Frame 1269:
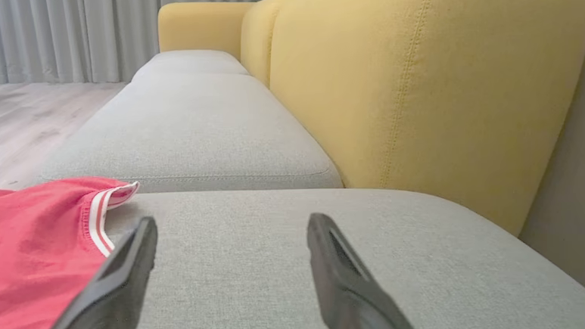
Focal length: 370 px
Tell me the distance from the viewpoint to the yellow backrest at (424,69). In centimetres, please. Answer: Around 59 centimetres
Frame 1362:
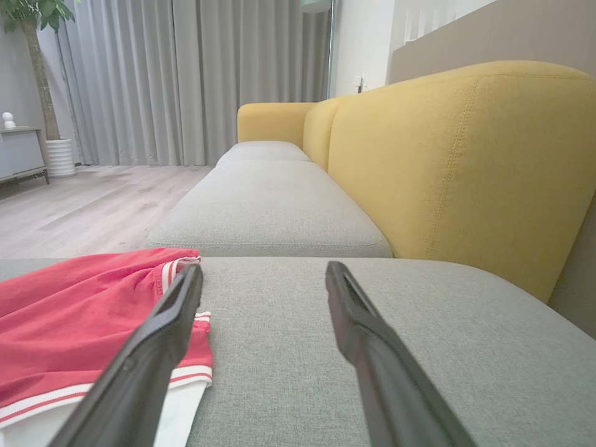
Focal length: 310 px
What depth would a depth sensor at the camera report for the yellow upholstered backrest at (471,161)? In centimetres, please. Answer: Around 57 centimetres
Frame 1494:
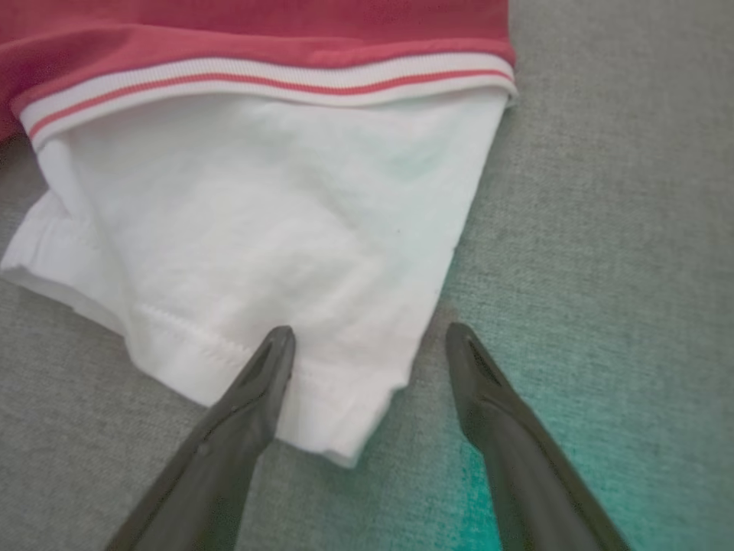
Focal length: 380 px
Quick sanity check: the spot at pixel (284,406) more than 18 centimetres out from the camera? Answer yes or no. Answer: No
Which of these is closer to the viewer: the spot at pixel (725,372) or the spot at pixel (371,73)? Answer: The spot at pixel (725,372)
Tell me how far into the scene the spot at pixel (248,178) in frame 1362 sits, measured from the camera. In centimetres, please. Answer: Around 106 centimetres
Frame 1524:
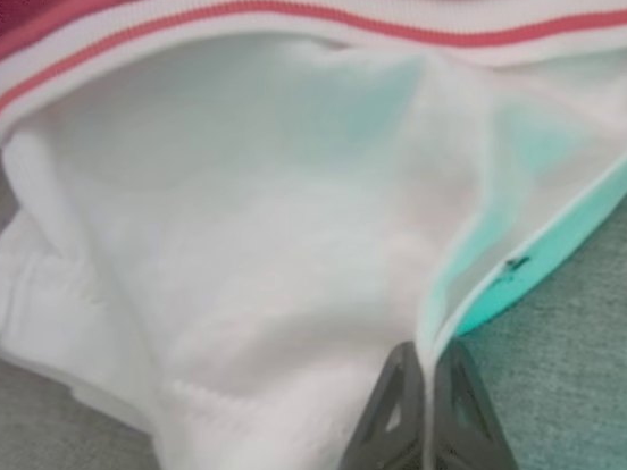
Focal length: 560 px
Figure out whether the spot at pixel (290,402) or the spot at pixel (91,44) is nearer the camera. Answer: The spot at pixel (290,402)
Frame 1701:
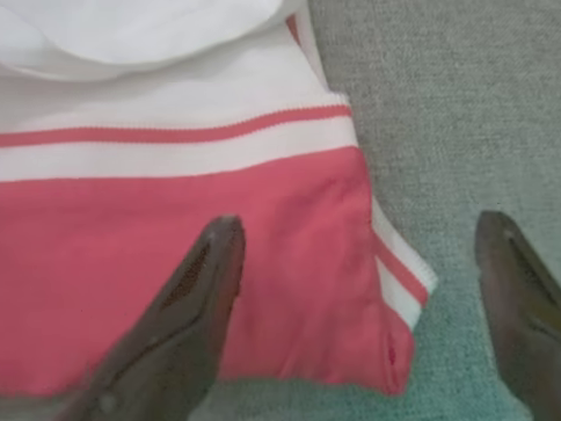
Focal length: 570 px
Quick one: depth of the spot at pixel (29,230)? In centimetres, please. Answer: Around 13 centimetres
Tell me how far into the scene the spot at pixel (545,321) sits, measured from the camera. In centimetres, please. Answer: Around 8 centimetres
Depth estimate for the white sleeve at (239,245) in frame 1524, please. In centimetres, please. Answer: Around 11 centimetres
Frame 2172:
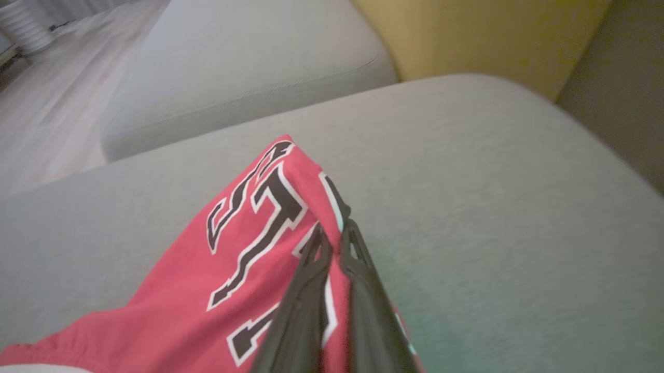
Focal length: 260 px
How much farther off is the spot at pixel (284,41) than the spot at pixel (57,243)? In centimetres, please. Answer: Around 23 centimetres
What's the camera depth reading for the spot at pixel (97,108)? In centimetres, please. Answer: Around 122 centimetres
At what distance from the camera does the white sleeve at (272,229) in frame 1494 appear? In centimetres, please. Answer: Around 11 centimetres
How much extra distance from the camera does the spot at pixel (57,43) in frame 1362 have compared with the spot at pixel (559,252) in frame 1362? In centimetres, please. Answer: Around 239 centimetres
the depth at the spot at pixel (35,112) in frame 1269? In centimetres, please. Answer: Around 221 centimetres
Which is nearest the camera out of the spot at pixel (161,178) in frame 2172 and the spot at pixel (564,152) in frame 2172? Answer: The spot at pixel (564,152) in frame 2172
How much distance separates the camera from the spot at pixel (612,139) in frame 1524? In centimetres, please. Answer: Around 9 centimetres
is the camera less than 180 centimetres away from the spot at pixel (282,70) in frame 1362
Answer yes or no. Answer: No
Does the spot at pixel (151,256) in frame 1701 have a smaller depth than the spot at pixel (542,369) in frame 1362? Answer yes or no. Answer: Yes
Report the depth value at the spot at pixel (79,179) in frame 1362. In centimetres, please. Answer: Around 275 centimetres
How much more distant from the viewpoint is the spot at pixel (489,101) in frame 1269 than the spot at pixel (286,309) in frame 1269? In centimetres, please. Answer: Around 35 centimetres
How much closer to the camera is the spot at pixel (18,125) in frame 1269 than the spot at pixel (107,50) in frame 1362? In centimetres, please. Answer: 119 centimetres
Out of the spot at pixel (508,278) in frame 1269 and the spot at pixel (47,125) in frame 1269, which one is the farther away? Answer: The spot at pixel (47,125) in frame 1269
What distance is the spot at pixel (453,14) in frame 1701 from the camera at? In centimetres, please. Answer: Around 15 centimetres
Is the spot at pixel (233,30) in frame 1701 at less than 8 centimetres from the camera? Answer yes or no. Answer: No
